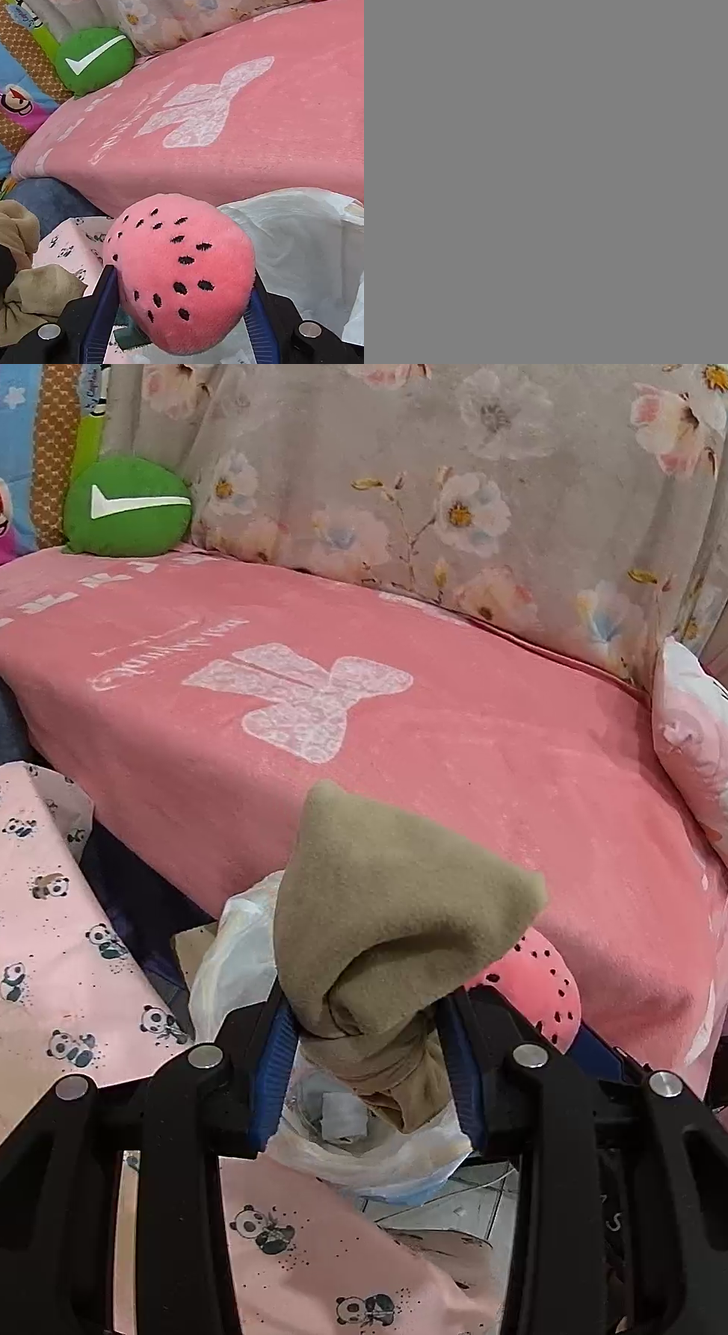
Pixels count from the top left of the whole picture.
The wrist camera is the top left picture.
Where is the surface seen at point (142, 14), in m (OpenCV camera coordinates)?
(-0.150, -0.647, 1.044)

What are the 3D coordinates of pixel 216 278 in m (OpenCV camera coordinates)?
(0.011, 0.032, 0.096)

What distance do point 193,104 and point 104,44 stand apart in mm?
862

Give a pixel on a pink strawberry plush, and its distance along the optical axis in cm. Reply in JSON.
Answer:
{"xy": [183, 275], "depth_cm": 9.8}

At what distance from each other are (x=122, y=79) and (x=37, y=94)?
1.325 ft

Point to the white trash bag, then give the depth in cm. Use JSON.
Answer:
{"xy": [325, 259], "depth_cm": 32.3}

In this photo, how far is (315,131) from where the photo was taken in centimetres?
32.3

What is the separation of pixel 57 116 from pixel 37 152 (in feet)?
0.93

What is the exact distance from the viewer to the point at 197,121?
48.8cm

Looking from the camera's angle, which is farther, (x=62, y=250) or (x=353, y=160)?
(x=62, y=250)

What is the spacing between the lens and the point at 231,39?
2.537 feet

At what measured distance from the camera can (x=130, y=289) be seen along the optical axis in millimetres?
105

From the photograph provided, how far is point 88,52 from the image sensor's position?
119.2cm

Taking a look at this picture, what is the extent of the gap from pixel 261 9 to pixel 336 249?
82.5 cm

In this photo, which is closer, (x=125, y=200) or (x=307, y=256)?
(x=307, y=256)

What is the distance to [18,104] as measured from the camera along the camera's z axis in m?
1.09

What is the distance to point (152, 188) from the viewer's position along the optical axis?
1.636ft

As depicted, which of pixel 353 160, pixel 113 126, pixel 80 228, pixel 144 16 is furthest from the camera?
pixel 144 16

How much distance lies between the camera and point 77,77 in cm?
122.0
